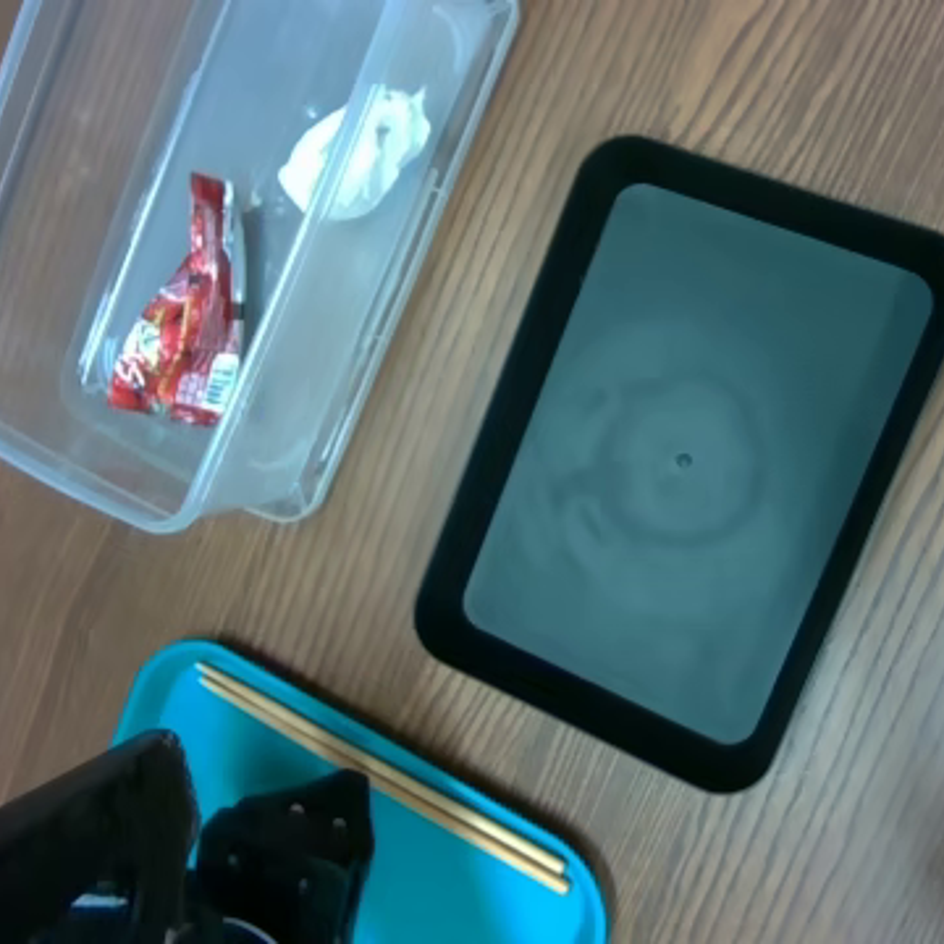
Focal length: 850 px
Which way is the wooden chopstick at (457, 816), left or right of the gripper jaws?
left
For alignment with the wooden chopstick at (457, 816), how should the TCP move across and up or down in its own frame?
7.4cm to the left; 28.8cm down
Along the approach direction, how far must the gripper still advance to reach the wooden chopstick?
26.4cm
